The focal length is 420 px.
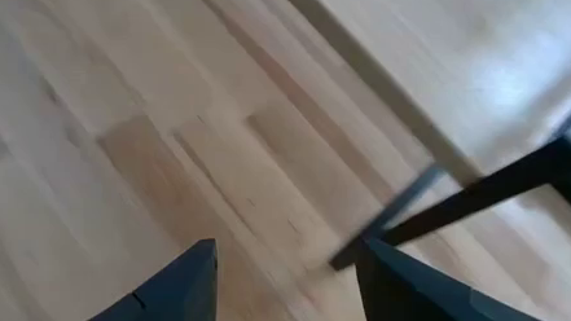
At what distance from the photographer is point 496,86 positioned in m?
0.172

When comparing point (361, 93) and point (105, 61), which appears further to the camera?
point (361, 93)

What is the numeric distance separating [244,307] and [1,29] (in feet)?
0.805

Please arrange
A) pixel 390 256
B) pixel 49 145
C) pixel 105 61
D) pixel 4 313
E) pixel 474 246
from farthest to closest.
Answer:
pixel 474 246 → pixel 105 61 → pixel 49 145 → pixel 4 313 → pixel 390 256

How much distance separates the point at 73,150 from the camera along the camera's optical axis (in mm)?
255

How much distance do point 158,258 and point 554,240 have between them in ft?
1.010

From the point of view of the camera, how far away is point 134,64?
29.2cm

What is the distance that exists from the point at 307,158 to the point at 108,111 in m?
0.141

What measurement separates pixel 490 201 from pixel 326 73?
0.212m

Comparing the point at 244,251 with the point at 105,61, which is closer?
the point at 244,251

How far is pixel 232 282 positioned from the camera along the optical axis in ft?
0.830

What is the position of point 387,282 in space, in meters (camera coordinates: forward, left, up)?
(0.087, -0.021, -0.025)

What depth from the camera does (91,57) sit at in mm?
284

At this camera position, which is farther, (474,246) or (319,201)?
(474,246)

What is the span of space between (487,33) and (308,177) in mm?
149

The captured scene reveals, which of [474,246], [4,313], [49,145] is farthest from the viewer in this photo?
[474,246]

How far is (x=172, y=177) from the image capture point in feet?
0.879

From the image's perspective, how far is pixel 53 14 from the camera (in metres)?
0.289

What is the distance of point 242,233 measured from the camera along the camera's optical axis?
10.52 inches

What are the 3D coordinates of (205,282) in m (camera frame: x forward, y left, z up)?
(0.083, 0.016, -0.025)

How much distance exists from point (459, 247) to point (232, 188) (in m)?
0.173

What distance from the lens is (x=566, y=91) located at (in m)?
0.182

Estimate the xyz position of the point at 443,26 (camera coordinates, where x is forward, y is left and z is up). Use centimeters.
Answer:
(17.7, -6.3, 5.4)
